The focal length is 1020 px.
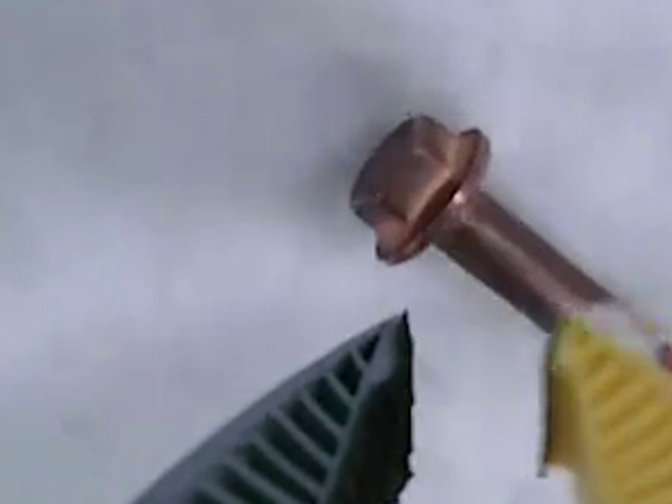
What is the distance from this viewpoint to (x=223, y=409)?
0.522 ft

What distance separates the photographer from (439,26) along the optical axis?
0.439ft

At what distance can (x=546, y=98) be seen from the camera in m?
0.136

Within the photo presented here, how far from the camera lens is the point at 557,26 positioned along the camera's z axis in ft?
0.433

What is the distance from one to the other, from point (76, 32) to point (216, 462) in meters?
0.064

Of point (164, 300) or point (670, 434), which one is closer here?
point (670, 434)

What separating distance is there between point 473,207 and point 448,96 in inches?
0.62

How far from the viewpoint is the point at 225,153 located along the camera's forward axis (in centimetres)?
14.4

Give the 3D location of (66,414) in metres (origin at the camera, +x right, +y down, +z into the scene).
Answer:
(-0.039, 0.024, 0.162)

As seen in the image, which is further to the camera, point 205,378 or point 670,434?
point 205,378

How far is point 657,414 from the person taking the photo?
10.9 centimetres

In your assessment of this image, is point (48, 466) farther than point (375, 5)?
Yes

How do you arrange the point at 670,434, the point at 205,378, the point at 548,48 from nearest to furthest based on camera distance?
the point at 670,434 → the point at 548,48 → the point at 205,378

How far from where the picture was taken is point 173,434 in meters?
0.162

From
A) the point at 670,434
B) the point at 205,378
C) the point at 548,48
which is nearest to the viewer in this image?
the point at 670,434

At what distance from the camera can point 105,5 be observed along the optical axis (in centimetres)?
13.8

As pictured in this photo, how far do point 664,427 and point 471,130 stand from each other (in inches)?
1.98

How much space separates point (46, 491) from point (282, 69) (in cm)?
7.6

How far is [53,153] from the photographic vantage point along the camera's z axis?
0.480ft

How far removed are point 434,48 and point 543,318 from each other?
4.1 cm

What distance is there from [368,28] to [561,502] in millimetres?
80

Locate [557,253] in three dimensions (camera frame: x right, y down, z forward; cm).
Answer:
(3.1, 0.0, 14.2)

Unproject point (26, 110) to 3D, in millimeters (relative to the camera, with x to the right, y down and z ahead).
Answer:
(-41, -19, 144)
